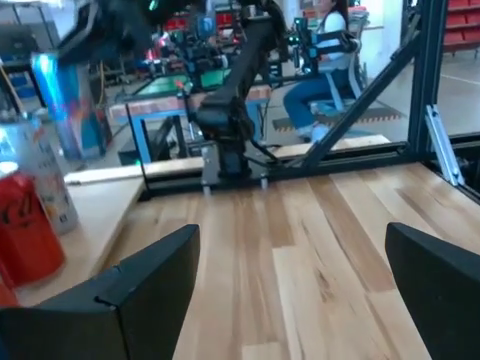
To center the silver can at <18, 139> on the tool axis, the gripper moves 304 millimetres left and 26 millimetres down.
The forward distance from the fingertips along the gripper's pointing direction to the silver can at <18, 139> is 276 millimetres.
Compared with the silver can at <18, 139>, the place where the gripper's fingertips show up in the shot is lower.
